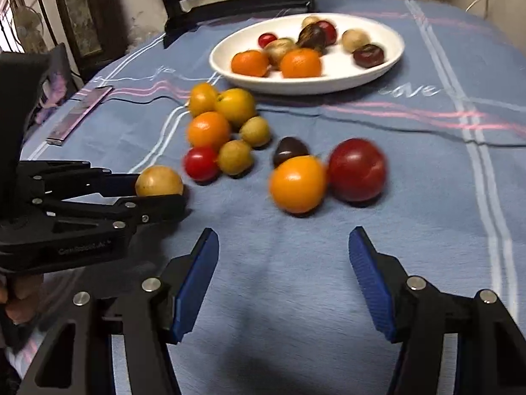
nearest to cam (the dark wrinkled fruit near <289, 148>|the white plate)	The dark wrinkled fruit
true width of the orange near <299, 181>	0.037 meters
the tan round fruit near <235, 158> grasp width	0.029 meters
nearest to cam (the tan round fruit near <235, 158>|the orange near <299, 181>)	The orange
